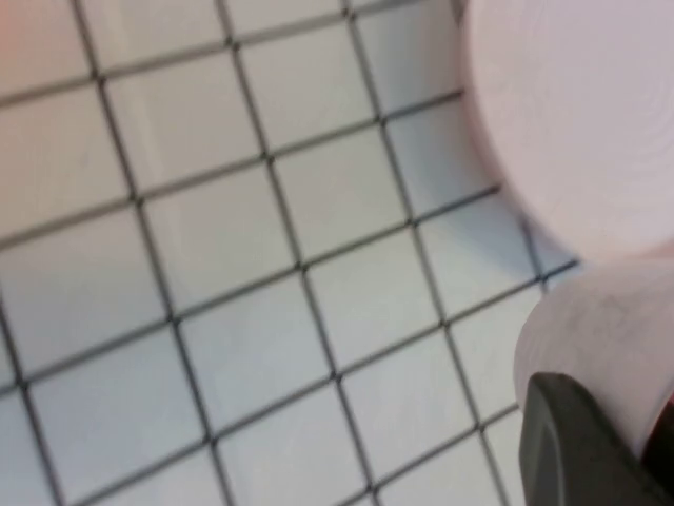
> Please tell me the depth of the plate as seen from the camera. [inches]
11.9 inches.
